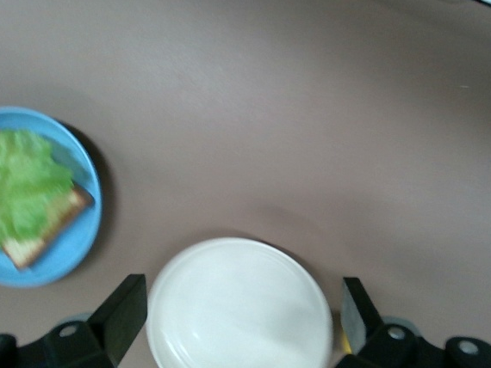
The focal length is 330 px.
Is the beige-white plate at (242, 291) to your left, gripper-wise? Yes
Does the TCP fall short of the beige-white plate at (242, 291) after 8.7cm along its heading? Yes
